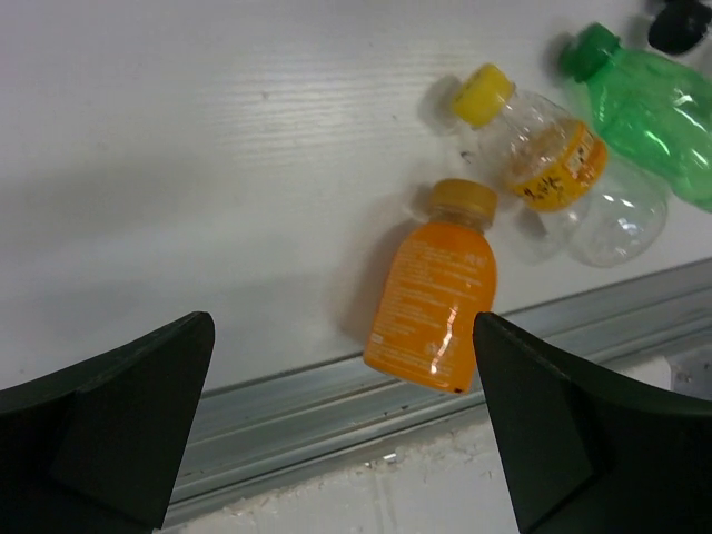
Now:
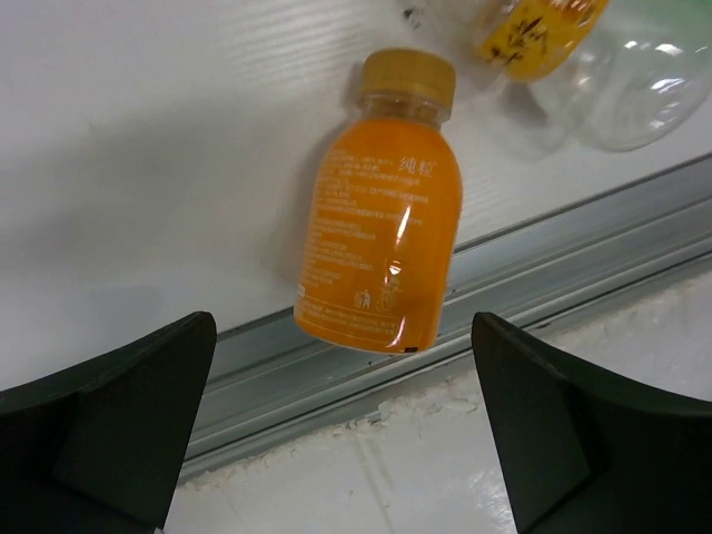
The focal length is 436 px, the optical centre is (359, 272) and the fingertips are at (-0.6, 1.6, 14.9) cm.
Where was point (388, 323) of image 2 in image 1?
[448, 368]
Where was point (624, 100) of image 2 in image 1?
[599, 233]
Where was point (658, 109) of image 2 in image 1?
[623, 243]
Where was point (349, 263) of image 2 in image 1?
[423, 321]
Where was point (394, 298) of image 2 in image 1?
[453, 350]
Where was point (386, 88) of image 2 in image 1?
[450, 204]
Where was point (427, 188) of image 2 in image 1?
[481, 275]
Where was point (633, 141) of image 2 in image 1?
[606, 262]
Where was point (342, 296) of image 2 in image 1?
[415, 344]
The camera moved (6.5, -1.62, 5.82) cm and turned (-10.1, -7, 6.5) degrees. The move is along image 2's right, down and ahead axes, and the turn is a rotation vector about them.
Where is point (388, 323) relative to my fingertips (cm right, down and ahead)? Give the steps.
Same point in image 1: (448, 368)
Lens distortion: small
Corrected for the turn = (448, 368) rotated by (10.1, 7, -6.5) degrees = (509, 278)
Parallax in x = 509 - 388 = 121 px
Pixels from centre = 509 - 359 = 150 px
Depth = (focal length · move right - pixels from centre · move ahead) / parallax = (436 · 6.5 - 150 · 5.82) / 121 = (2834 - 873) / 121 = 1961 / 121 = 16.2 cm
Right of the camera = (x - centre x) · depth / focal length = (388 - 359) · 16.2 / 436 = 1.1 cm
Down from the camera = (y - centre y) · depth / focal length = (323 - 272) · 16.2 / 436 = 1.9 cm
From the fingertips = (right, down, depth) - fingertips = (1.1, 1.9, 16.2) - (-0.6, 1.6, 14.9) = (1.7, 0.3, 1.3) cm
Would the fingertips close on that exact spot? maybe
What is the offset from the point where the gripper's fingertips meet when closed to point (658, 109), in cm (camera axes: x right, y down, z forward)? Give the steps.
Same point in image 1: (623, 243)
Lens distortion: small
Corrected for the turn = (623, 243) rotated by (10.1, 7, -6.5) degrees = (703, 121)
Parallax in x = 703 - 658 = 45 px
Pixels from centre = 703 - 359 = 344 px
Depth = (focal length · move right - pixels from centre · move ahead) / parallax = (436 · 6.5 - 344 · 5.82) / 45 = (2834 - 2002.08) / 45 = 831.92 / 45 = 18.5 cm
Right of the camera ≈ 12.9 cm
Down from the camera ≈ -7.0 cm
From the fingertips = (right, down, depth) - fingertips = (12.9, -7.0, 18.5) - (-0.6, 1.6, 14.9) = (13.5, -8.6, 3.6) cm
Would the fingertips close on that exact spot? no
